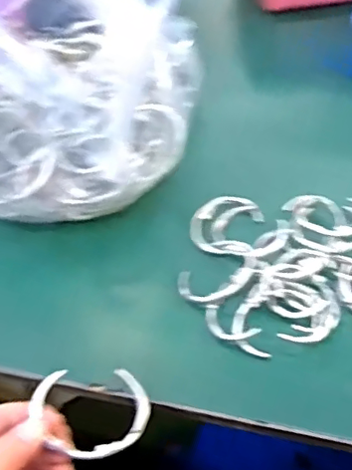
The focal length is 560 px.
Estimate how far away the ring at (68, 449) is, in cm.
34.7
